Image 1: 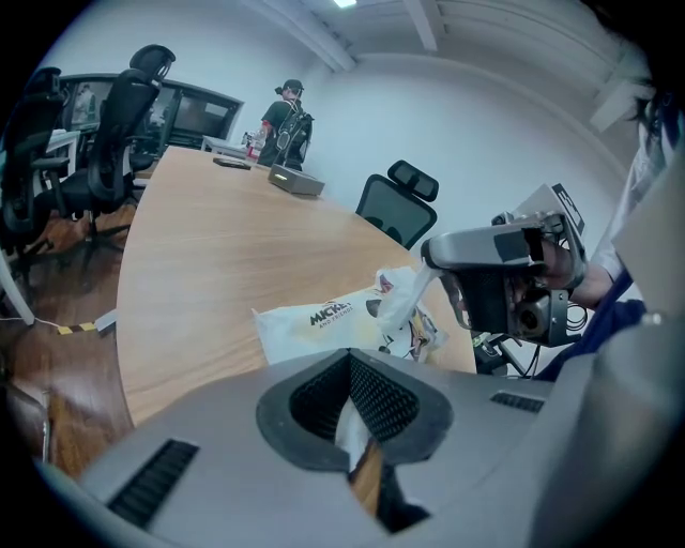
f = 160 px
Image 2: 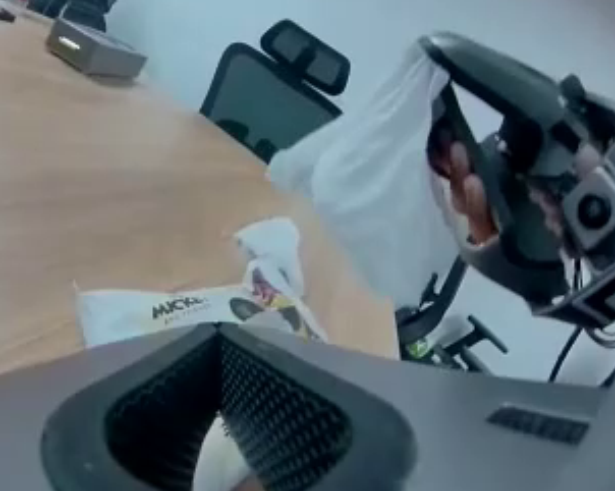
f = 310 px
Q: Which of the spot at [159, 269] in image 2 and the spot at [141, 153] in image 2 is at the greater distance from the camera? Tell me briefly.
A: the spot at [141, 153] in image 2
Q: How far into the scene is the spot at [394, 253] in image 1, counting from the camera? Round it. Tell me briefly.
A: 0.54 metres from the camera.
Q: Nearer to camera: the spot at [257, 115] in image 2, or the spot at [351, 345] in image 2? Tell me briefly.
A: The closer one is the spot at [351, 345] in image 2.
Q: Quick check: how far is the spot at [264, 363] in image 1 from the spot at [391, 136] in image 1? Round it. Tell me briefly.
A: 1.98 metres or so.
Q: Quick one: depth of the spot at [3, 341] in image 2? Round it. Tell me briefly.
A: Its depth is about 0.09 metres.
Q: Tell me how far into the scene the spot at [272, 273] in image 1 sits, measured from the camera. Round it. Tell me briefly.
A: About 0.18 metres from the camera.
